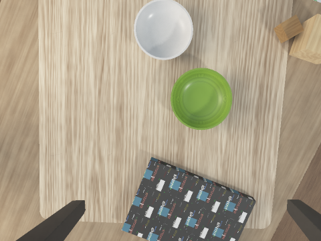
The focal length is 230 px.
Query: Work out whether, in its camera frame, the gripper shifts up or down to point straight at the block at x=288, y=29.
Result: Up, as the camera sees it.
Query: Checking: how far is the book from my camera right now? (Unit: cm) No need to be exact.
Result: It's about 42 cm away.
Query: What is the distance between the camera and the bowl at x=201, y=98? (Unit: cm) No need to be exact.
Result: Close to 41 cm.
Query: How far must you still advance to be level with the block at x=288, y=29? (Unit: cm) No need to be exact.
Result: Approx. 30 cm.
